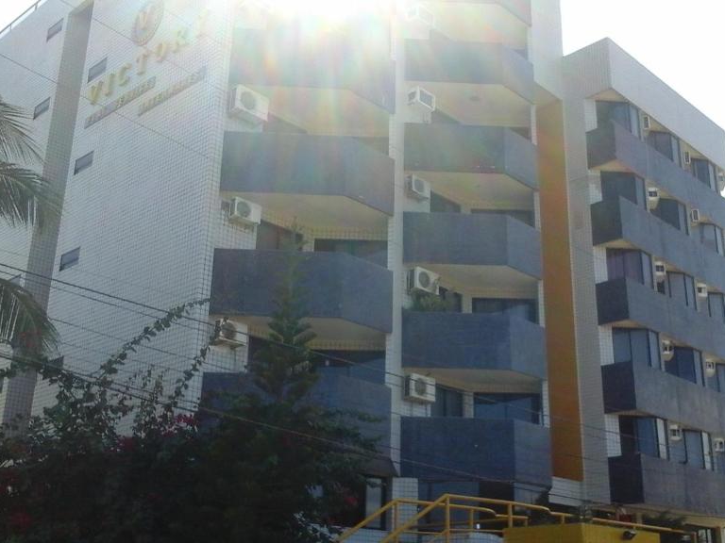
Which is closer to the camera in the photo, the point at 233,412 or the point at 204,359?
the point at 233,412

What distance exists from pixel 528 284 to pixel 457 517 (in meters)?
6.75

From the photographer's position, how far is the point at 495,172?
2614cm

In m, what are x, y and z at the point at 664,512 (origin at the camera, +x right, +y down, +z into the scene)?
(7.66, 6.13, 26.07)

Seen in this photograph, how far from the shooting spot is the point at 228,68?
23.5m

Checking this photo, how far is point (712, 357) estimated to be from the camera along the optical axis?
31.4 metres

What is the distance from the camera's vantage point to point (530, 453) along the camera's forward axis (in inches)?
924

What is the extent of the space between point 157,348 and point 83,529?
584 centimetres

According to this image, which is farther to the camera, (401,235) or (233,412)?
(401,235)

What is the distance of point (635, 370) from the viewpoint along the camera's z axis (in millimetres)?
26752

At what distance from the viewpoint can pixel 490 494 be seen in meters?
23.4

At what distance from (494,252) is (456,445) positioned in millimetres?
4979

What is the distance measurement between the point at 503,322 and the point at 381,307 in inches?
130

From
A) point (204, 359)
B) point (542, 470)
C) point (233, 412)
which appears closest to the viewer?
point (233, 412)

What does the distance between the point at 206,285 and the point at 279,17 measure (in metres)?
6.91

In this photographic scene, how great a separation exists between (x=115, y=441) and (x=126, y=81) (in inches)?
467

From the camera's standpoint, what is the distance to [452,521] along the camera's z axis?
18637mm

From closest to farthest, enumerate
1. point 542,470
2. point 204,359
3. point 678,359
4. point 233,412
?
point 233,412 → point 204,359 → point 542,470 → point 678,359

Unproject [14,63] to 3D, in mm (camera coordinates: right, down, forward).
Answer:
(-10461, -6266, 31695)

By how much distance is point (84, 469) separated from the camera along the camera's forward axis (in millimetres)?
16501

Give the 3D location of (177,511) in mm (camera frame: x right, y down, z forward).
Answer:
(-2880, 3754, 16347)

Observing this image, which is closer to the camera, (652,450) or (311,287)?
(311,287)

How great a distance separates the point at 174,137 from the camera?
928 inches
